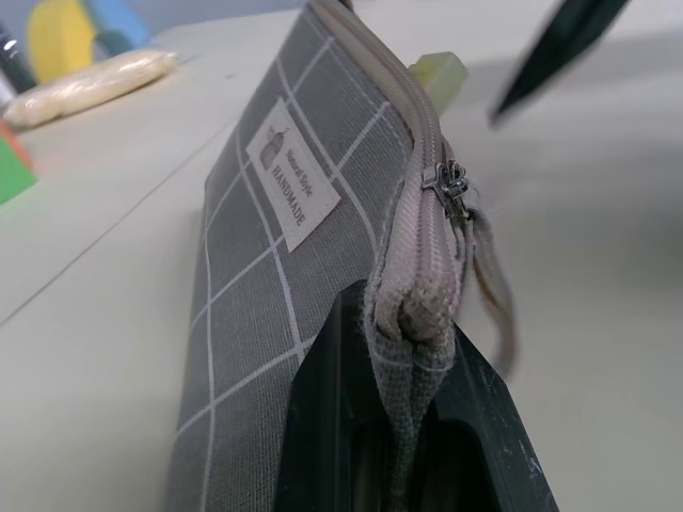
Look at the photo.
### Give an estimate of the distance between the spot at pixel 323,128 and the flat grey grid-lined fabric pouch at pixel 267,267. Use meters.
I'd say 0.05 m.

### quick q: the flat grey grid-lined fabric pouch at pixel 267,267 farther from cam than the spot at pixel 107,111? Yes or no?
no

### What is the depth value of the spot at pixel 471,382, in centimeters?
6 cm from the camera.

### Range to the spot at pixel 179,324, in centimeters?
I'd say 18 cm.

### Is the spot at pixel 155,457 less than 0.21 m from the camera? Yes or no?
yes

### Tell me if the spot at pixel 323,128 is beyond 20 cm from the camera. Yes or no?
no

